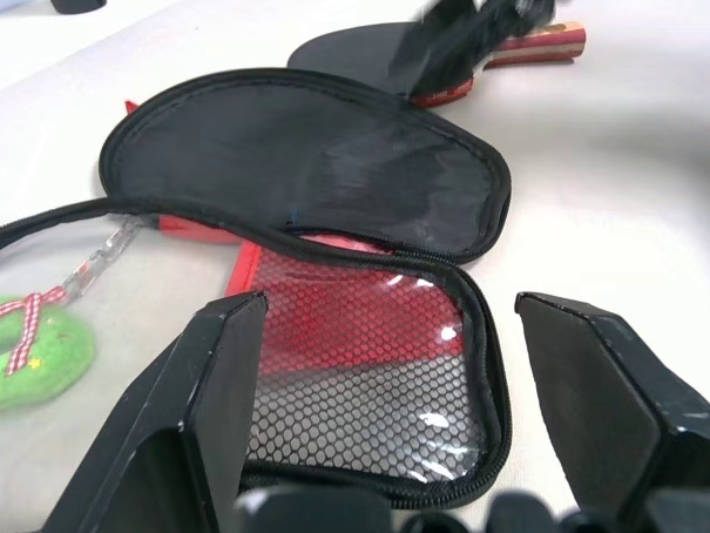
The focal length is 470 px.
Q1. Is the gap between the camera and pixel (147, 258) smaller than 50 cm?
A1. Yes.

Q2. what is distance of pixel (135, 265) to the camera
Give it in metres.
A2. Roughly 0.218 m.

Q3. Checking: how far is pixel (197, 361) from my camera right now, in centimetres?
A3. Roughly 6.8 cm.

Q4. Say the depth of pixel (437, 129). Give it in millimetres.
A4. Roughly 294 mm.

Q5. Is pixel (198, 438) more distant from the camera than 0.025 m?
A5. Yes.

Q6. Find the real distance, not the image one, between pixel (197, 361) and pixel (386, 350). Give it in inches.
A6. Roughly 4.5 in.

